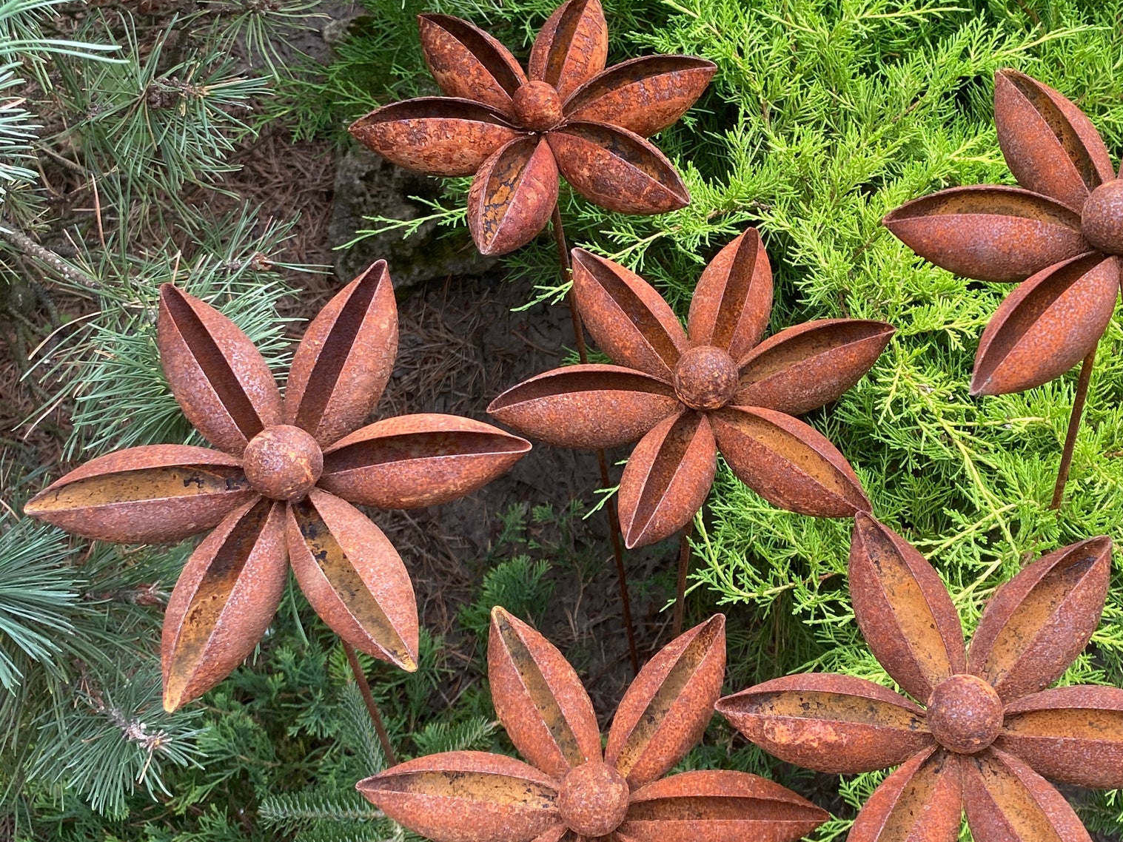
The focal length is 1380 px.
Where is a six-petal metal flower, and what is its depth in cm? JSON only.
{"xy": [279, 482], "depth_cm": 48.5}
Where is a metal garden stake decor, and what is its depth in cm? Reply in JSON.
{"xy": [546, 140], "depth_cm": 57.7}
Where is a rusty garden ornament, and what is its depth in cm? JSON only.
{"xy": [973, 739], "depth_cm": 47.4}
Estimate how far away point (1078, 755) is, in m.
0.475
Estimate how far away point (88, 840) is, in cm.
82.0
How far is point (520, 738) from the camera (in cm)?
50.2
